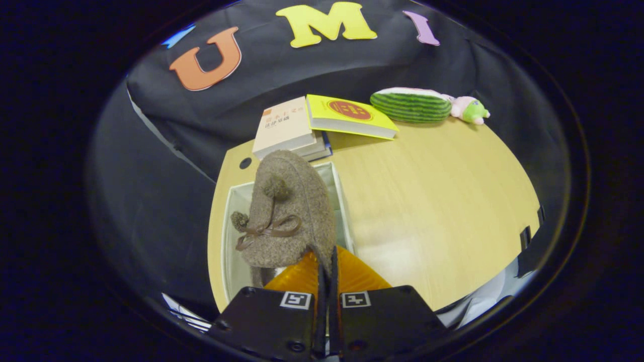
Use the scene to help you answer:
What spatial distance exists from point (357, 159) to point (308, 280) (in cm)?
40.6

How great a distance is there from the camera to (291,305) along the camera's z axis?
0.186 ft

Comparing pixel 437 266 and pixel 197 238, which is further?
pixel 197 238

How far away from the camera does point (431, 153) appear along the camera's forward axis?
404 mm

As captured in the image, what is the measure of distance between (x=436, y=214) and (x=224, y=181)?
678 mm

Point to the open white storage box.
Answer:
(342, 201)

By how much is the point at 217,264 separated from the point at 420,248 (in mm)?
511

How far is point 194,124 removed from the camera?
0.506m

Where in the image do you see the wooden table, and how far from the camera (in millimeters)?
(437, 201), 317 millimeters

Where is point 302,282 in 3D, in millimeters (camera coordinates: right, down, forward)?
(-15, 68, 85)

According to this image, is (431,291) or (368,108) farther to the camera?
(368,108)

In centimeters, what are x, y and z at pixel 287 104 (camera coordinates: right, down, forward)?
(-14.4, -33.8, 50.7)

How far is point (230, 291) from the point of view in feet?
0.528

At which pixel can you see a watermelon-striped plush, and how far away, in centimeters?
(412,105), 40.1 centimeters

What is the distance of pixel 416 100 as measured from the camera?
383mm

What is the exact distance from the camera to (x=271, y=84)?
0.490 meters

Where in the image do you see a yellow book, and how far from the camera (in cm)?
[347, 115], 39.4 cm

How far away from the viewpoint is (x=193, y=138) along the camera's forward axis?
1.853 ft

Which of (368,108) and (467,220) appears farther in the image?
(368,108)

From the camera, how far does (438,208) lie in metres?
0.305

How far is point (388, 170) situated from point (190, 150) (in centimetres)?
89.4

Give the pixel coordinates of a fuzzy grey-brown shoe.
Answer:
(289, 216)
